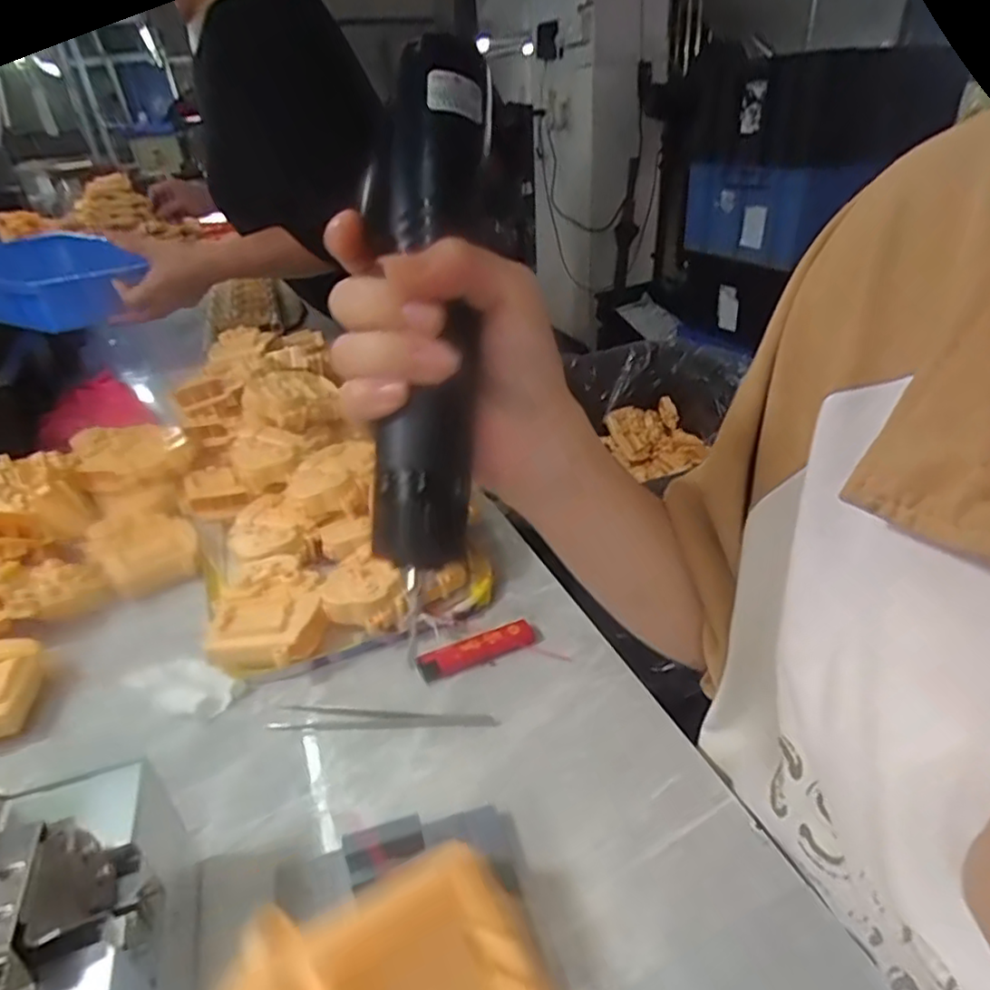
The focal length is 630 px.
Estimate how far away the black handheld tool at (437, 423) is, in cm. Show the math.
Edge pixels: (433, 32), (407, 570)
Real span across the view ≈ 19.7 cm
Span in pixels = √((433 − 407)² + (570 − 32)²) = 539 px
Distance from the camera = focal length × real span / span in pixels = 630 × 19.7 / 539 = 23.0 cm
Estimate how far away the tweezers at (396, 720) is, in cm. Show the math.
Edge pixels: (271, 722), (498, 722)
Real span across the view ≈ 13.6 cm
Span in pixels = 498 − 271 = 227 px
Distance from the camera = focal length × real span / span in pixels = 630 × 13.6 / 227 = 37.7 cm
